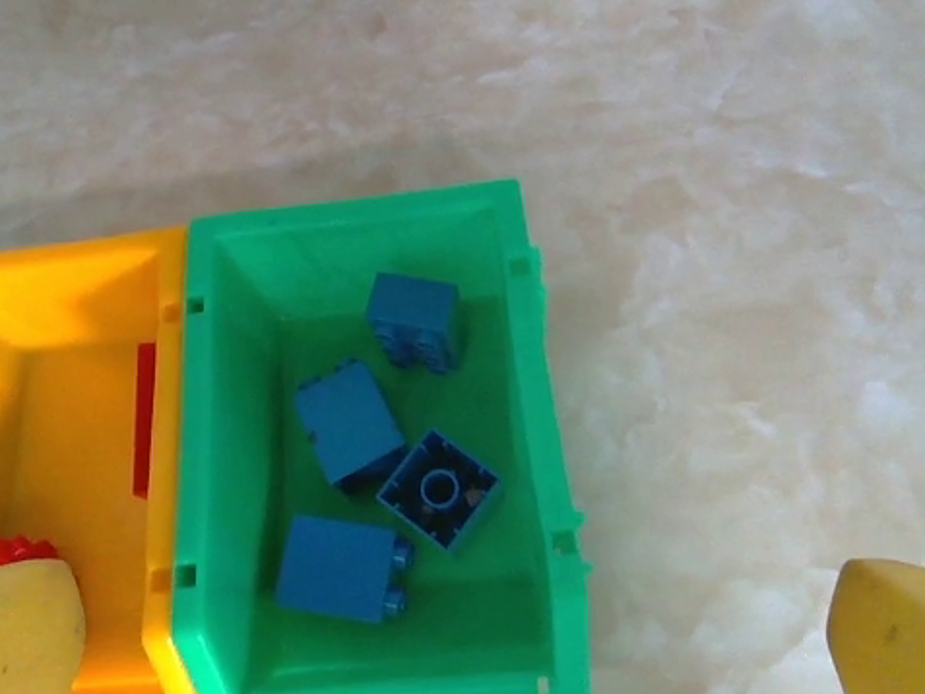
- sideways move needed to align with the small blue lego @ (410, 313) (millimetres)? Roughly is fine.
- left 15mm
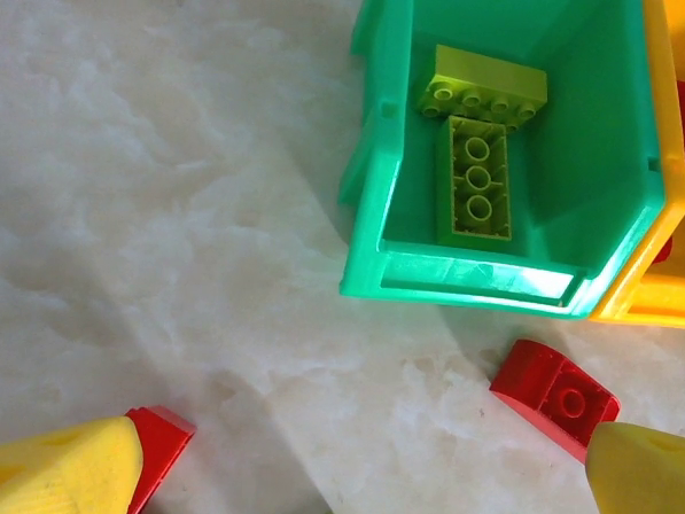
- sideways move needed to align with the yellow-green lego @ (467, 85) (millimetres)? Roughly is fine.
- right 53mm
